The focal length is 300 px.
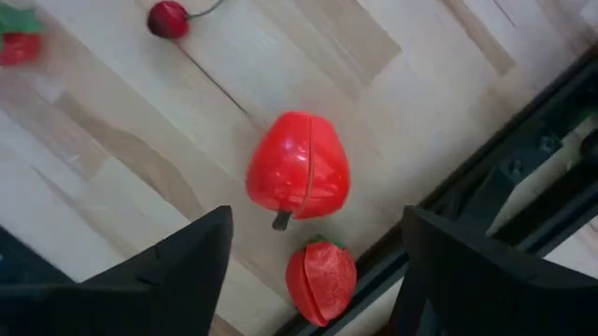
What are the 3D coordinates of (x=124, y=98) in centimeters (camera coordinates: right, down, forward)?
(-11.1, -4.4, 19.4)

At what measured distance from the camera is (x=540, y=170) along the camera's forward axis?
19.6cm

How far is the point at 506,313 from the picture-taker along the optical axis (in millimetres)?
63

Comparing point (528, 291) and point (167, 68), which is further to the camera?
point (167, 68)

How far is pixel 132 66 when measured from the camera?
189mm

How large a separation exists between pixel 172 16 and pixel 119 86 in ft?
0.194

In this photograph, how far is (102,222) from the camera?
0.213 meters

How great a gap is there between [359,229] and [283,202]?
77mm

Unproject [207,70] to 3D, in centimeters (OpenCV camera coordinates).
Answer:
(-5.6, -6.0, 18.9)

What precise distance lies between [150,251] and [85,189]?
6.97 inches

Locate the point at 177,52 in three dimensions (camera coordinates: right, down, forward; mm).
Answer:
(-74, -71, 187)

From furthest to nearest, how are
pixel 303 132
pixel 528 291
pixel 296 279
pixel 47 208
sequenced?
pixel 47 208, pixel 296 279, pixel 303 132, pixel 528 291

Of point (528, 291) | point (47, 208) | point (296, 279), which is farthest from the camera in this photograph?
point (47, 208)

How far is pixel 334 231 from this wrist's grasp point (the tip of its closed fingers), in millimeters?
108

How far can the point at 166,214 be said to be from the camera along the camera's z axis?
0.211 metres

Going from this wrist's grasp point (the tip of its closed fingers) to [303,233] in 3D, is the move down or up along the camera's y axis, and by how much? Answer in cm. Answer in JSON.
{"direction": "down", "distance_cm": 2.8}

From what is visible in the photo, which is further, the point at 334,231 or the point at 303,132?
the point at 334,231

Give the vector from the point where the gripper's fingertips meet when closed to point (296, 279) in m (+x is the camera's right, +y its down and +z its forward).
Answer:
(-0.012, 0.049, 0.073)

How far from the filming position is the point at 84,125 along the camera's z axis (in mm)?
198

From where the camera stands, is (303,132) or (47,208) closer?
(303,132)

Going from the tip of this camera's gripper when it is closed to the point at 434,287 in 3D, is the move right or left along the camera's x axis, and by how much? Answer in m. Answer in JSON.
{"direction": "right", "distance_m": 0.030}

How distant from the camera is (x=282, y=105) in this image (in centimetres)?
19.4

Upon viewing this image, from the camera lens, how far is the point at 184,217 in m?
0.211

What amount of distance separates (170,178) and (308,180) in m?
0.104

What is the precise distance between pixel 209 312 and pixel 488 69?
0.203 metres

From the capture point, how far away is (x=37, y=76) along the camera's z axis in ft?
0.626

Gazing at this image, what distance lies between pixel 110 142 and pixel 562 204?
28.9 centimetres
